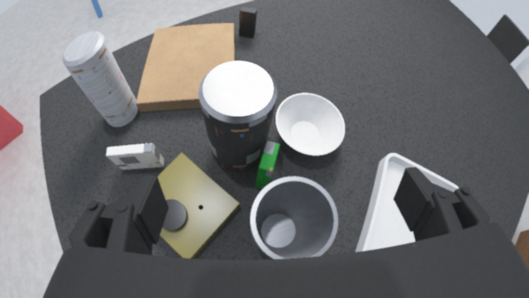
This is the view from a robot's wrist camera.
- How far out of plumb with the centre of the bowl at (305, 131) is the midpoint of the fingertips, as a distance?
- 138 millimeters
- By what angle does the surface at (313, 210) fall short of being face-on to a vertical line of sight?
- 85°
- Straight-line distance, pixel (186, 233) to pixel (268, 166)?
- 113 millimeters
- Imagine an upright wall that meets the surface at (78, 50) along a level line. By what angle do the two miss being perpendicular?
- 0°
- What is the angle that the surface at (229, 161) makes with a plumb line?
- 0°
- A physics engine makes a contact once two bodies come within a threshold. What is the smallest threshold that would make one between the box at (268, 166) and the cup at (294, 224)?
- 16 millimeters
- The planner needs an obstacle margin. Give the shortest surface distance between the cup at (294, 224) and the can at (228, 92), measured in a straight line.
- 44 millimeters
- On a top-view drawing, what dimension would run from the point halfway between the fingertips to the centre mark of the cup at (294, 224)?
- 23 millimeters
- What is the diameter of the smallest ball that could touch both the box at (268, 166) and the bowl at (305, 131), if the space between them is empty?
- 21 millimeters
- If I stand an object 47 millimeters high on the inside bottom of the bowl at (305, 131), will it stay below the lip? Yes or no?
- no
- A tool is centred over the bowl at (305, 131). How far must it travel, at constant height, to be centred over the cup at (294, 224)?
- 130 millimeters
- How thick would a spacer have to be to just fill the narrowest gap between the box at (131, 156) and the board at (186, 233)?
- 11 millimeters
